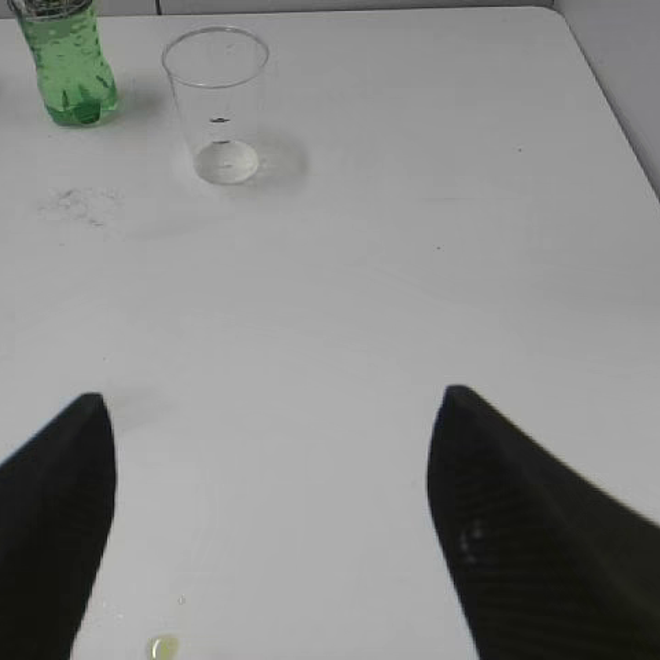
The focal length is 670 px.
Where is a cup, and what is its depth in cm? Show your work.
Pixel: (213, 65)
Opposite edges: (215, 26), (215, 183)
Apparent size = 183 - 26 = 157 px
Physical size ~ 10.8 cm
Depth = focal length * physical size / apparent size = 670 * 10.8 / 157 = 46.1 cm
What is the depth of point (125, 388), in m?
0.397
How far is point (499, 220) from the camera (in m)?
0.471
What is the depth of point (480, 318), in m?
0.420
